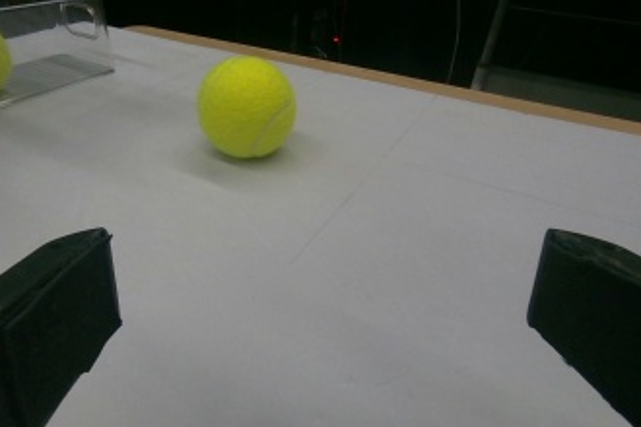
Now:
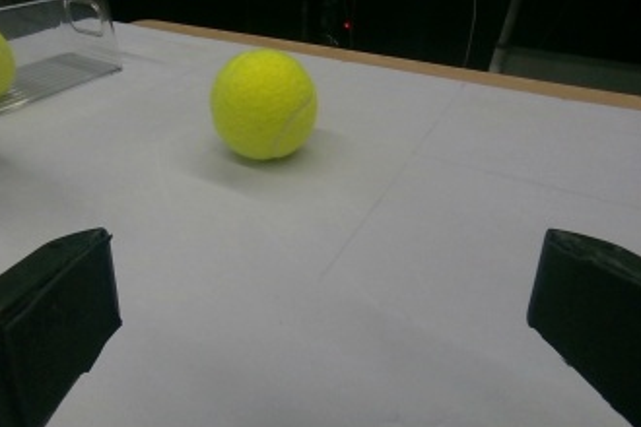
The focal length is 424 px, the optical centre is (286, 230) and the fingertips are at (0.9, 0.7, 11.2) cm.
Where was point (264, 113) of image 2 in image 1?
[246, 114]
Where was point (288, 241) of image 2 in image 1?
[263, 231]
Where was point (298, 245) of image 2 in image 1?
[272, 234]
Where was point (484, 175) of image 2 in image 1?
[449, 179]
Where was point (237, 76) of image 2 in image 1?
[222, 80]
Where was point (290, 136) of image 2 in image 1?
[270, 137]
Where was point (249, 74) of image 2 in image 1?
[233, 78]
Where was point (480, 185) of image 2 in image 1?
[445, 188]
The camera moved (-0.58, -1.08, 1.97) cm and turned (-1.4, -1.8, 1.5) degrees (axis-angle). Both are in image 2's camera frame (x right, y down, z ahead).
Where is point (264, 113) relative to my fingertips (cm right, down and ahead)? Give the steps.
Match in image 1: (246, 114)
Lens distortion: small
Corrected for the turn = (246, 114) rotated by (1.4, 1.8, -1.5) degrees = (256, 104)
Disparity in y = 104 - 113 = -9 px, too small to triangulate
Estimated depth ≈ 23.4 cm
Right of the camera = (x - centre x) × depth / focal length = (264 - 286) × 23.4 / 424 = -1.2 cm
Down from the camera = (y - centre y) × depth / focal length = (113 - 230) × 23.4 / 424 = -6.5 cm
From the fingertips = (right, down, depth) - fingertips = (-1.2, -6.5, 23.4) - (0.9, 0.7, 11.2) = (-2.1, -7.2, 12.2) cm
Between the fingers? no
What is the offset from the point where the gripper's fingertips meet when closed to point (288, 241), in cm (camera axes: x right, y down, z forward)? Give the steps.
Match in image 1: (263, 231)
Lens distortion: small
Corrected for the turn = (263, 231) rotated by (1.4, 1.8, -1.5) degrees = (276, 221)
Disparity in y = 221 - 241 = -20 px
Pixels from centre = 221 - 230 = -9 px
Depth = (focal length × move down - pixels from centre × move ahead) / disparity = (424 × (-1.08) - (-9) × 1.97) / (-20) = (-457.92 - (-17.73)) / (-20) = -440.19 / (-20) = 22.0 cm
Right of the camera = (x - centre x) × depth / focal length = (288 - 286) × 22.0 / 424 = 0.1 cm
Down from the camera = (y - centre y) × depth / focal length = (241 - 230) × 22.0 / 424 = 0.6 cm
From the fingertips = (right, down, depth) - fingertips = (0.1, 0.6, 22.0) - (0.9, 0.7, 11.2) = (-0.8, -0.1, 10.8) cm
Between the fingers? no
